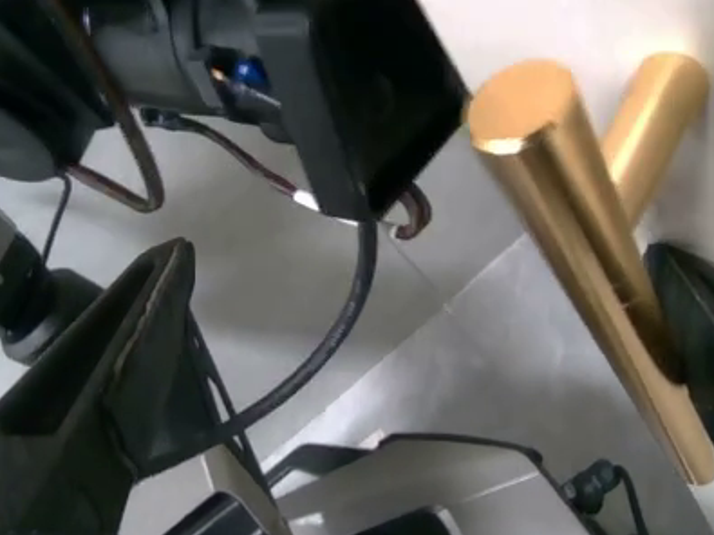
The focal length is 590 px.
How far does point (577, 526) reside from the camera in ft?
2.149

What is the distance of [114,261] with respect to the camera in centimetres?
76.6

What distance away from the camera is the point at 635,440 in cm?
69.4

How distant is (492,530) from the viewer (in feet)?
2.227

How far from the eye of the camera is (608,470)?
0.691 m

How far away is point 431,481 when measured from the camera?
72.6 centimetres

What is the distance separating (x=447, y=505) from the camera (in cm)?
71.2
